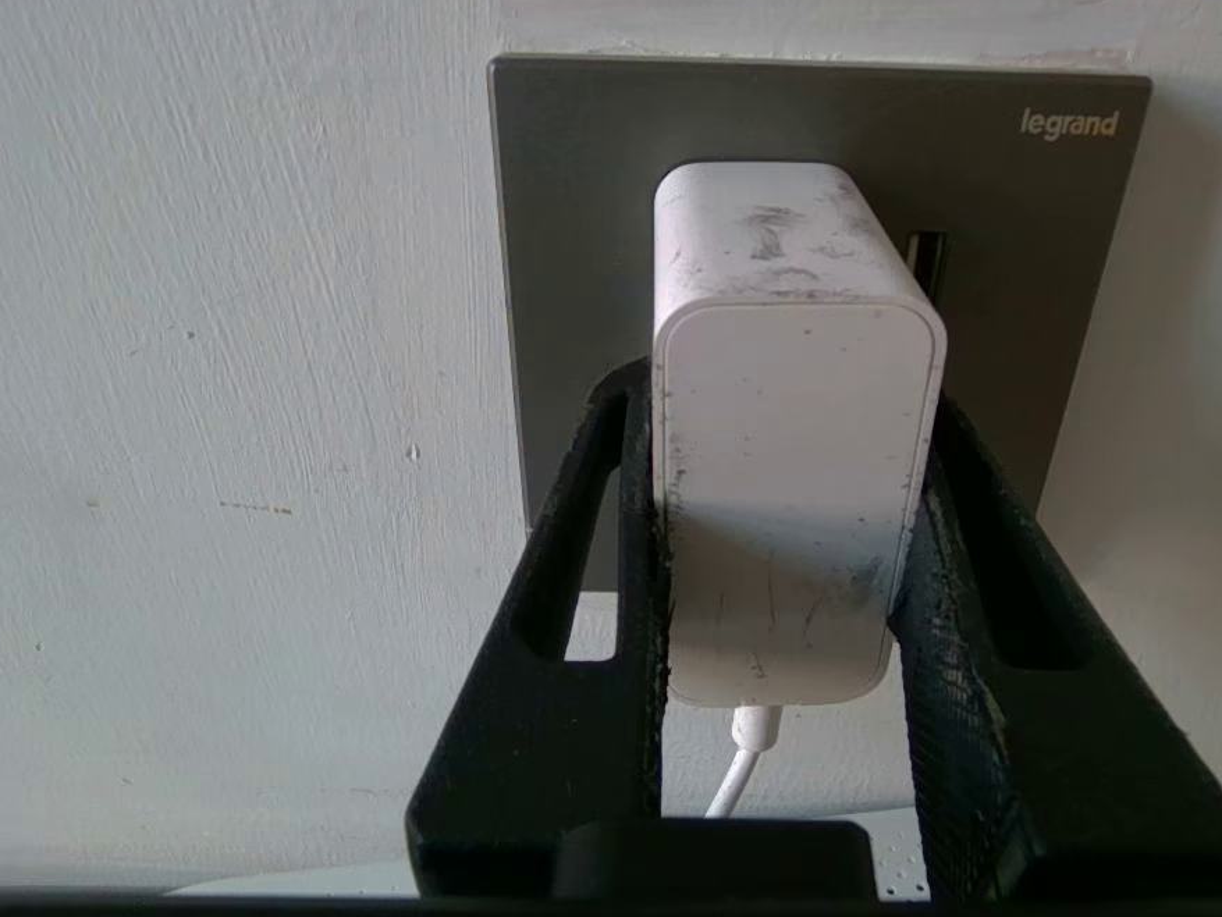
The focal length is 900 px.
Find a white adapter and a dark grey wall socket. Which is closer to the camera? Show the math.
White adapter: at (798, 330), depth ≈ 9.1 cm
Dark grey wall socket: at (984, 156), depth ≈ 12.8 cm
Depths: 9.1 < 12.8
Closer: white adapter
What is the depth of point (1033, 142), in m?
0.127
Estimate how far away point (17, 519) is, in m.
0.163
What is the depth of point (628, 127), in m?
0.125
